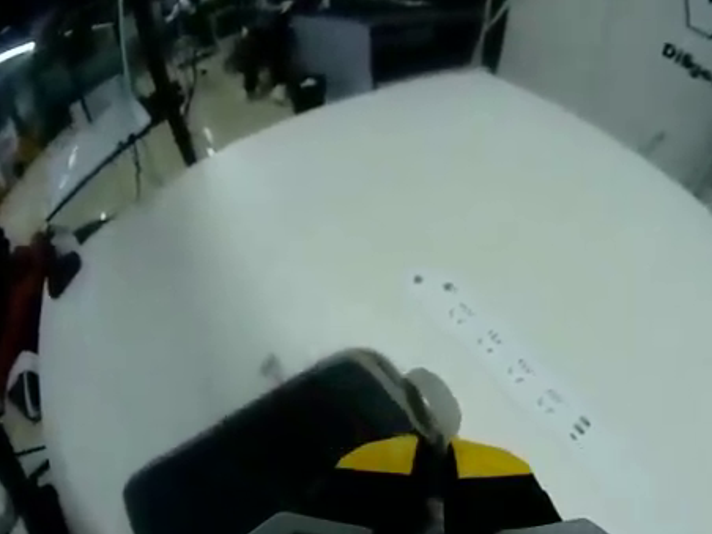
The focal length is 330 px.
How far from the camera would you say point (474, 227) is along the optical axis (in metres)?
0.40

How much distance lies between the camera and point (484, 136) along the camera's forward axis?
1.757 ft

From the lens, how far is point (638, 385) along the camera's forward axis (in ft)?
0.77

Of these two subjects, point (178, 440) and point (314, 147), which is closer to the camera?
point (178, 440)

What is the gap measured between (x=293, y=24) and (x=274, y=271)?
8.961 ft

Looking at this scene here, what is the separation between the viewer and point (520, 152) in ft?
1.63

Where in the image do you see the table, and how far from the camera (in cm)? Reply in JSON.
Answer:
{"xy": [530, 238], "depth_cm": 37.5}

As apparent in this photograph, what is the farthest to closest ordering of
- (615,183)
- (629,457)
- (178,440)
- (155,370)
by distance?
(615,183) → (155,370) → (178,440) → (629,457)

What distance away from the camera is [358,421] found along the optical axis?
0.26m

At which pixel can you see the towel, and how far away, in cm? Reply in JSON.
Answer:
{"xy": [254, 454], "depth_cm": 24.8}

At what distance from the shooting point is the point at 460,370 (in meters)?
0.29

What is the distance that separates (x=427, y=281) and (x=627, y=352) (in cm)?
24.1

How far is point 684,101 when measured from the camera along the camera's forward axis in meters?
1.06

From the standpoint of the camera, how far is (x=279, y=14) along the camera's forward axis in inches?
90.94

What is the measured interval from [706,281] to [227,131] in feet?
9.07

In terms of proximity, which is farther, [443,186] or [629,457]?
[443,186]

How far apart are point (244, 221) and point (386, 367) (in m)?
0.29

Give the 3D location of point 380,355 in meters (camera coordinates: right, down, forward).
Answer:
(0.021, 0.081, 0.301)

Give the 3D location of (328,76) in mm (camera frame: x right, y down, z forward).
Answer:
(-270, -1425, 2223)
